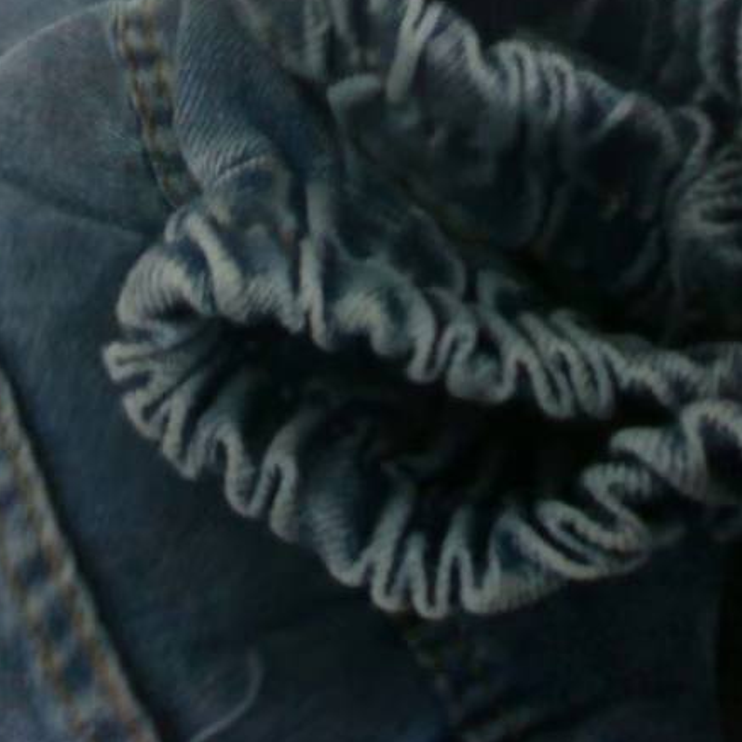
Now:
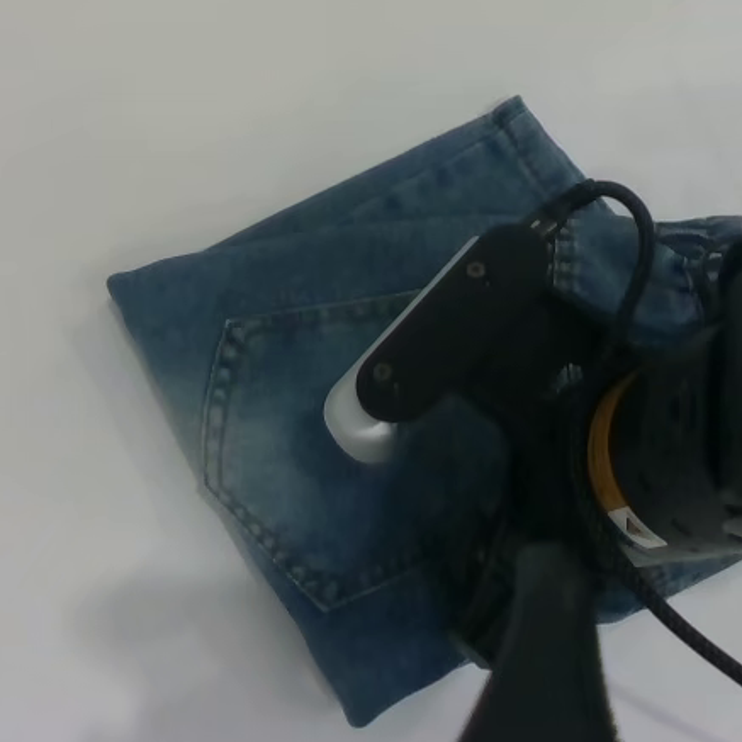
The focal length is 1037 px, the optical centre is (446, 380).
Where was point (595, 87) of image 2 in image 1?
out of view
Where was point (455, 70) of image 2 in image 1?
out of view
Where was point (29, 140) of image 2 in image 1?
out of view
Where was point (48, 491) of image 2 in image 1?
out of view
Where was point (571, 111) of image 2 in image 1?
out of view
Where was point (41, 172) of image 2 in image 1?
out of view
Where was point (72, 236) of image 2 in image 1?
out of view
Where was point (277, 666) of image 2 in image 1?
out of view
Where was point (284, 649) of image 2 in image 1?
out of view
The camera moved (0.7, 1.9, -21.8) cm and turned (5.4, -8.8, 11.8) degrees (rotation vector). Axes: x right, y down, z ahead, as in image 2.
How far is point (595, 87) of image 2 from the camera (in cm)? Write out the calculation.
Match in image 1: out of view, so can't triangulate
Depth ≈ 48.3 cm
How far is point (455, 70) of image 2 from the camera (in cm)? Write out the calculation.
Match in image 1: out of view, so can't triangulate
Depth ≈ 47.8 cm
